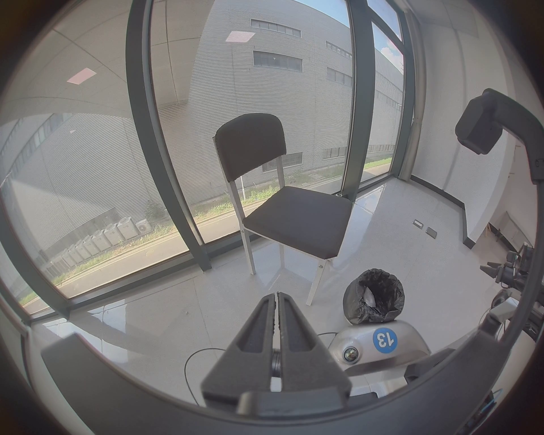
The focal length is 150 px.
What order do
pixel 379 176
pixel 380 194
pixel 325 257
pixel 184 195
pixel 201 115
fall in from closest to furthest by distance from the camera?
pixel 325 257
pixel 201 115
pixel 184 195
pixel 380 194
pixel 379 176

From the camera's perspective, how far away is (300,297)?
72.0 centimetres

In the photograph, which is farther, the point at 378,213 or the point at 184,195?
the point at 378,213

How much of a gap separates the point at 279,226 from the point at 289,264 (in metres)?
0.449

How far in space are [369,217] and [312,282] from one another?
33.84 inches

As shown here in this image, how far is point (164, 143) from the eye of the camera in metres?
0.545

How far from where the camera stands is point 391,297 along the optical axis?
0.480 m

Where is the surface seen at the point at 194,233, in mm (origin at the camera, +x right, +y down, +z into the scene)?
(-422, 83, 733)

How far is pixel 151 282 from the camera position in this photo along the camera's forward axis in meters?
0.766

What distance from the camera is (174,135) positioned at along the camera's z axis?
1.842ft

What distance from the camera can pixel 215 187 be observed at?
2.641 feet

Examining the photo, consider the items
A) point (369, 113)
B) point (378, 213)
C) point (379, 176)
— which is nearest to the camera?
point (369, 113)

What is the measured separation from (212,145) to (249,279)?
771 mm

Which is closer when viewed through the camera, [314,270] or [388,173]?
[314,270]

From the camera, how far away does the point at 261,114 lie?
52.3cm

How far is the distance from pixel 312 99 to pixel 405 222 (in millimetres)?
1353

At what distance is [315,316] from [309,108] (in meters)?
1.256

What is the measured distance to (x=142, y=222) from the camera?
26.06 inches

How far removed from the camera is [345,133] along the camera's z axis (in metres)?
1.103

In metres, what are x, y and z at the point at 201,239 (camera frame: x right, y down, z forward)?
(-0.469, 0.137, 0.909)

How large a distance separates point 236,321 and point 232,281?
23.2cm

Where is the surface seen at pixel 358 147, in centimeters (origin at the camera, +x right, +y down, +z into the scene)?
(76.9, -63.5, 111.7)
